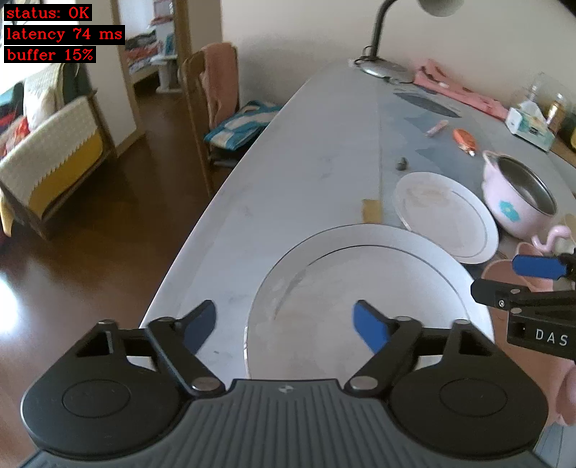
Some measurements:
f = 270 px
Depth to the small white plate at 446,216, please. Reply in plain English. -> About 31.0 cm.
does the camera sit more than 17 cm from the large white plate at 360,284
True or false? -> true
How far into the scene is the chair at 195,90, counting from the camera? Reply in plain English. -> About 72.7 cm.
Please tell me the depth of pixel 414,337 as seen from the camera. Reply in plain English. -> The depth is 8.2 cm.
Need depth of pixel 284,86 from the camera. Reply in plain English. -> 104.3 cm.
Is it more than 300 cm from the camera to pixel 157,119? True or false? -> false
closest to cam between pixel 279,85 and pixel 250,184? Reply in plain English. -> pixel 250,184
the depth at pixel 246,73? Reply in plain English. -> 103.3 cm or so.
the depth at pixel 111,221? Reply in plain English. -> Looks like 129.5 cm.
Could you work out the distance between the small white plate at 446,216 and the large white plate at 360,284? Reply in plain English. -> They're about 18.0 cm apart.
